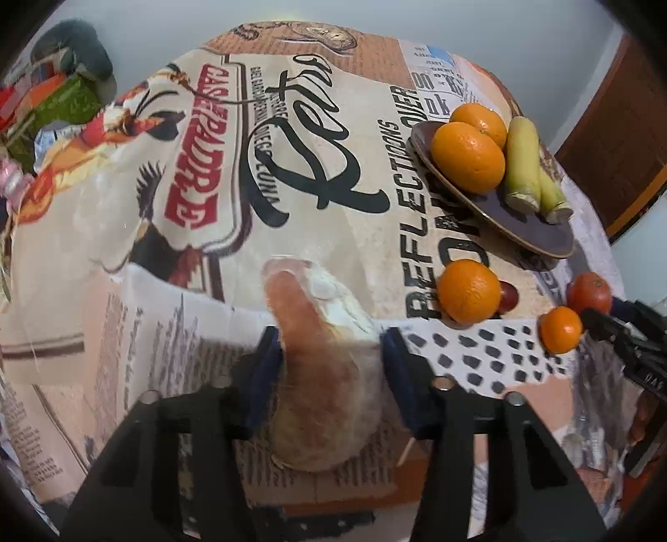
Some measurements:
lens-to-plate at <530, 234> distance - 17.4 cm.
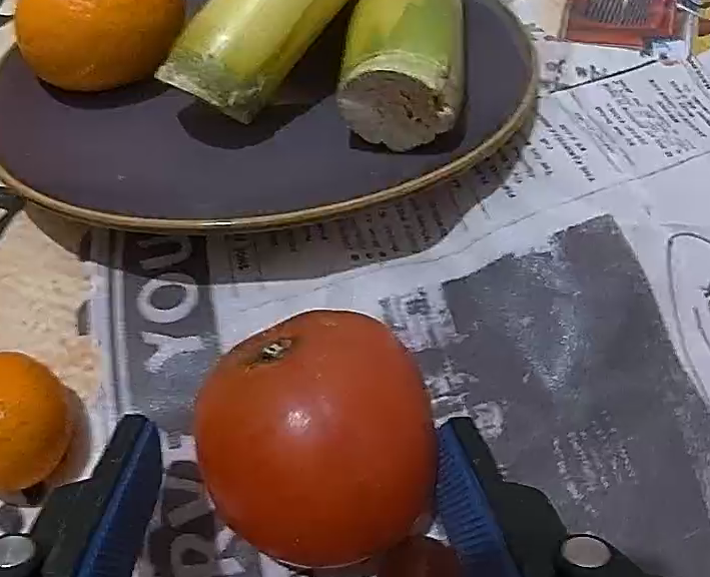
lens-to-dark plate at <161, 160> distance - 18.1 cm.
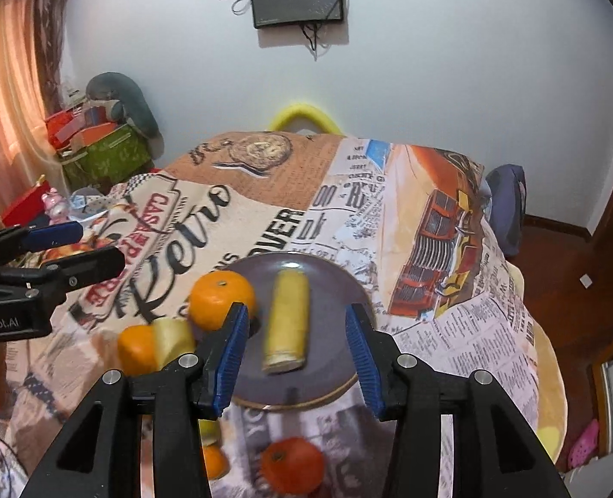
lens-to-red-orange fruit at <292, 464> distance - 13.7 cm.
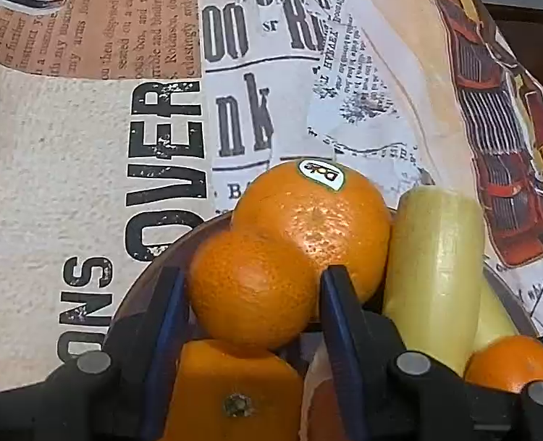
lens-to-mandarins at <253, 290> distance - 10.9 cm.
